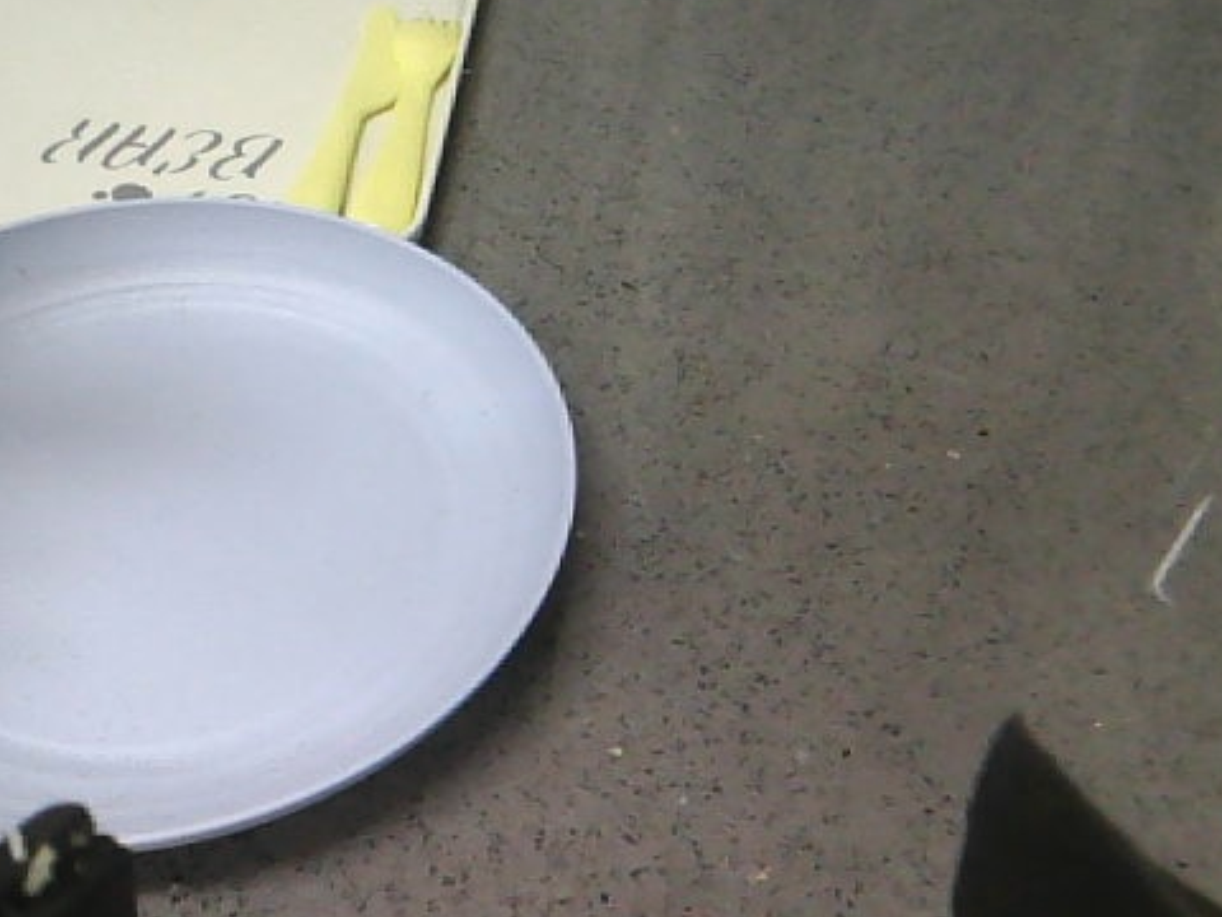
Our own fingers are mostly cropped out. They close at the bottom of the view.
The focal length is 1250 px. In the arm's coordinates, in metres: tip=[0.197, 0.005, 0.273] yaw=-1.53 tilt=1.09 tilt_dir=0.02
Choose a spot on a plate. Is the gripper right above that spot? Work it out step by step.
Plate: at (143, 513)
Where the gripper would land: below the image
Offset right in the image ≈ -0.105 m
Offset up in the image ≈ 0.190 m
Image right, in the arm's axes = (cos(yaw), sin(yaw)) = (cos(-1.53), sin(-1.53)) = (0.041, -0.999)
Image up, in the arm's axes = (-sin(yaw), cos(yaw)) = (0.999, 0.041)
Move = offset right · image right + offset up · image up = -0.105 · (0.041, -0.999) + 0.190 · (0.999, 0.041) = (0.186, 0.113) m
New position = tip + move = (0.197, 0.005) + (0.186, 0.113) = (0.383, 0.118) m
Length of the move = √(0.186² + 0.113²) = 0.218 m
Lined up (within 0.02 m)? 0.218 ≥ 0.02, so no
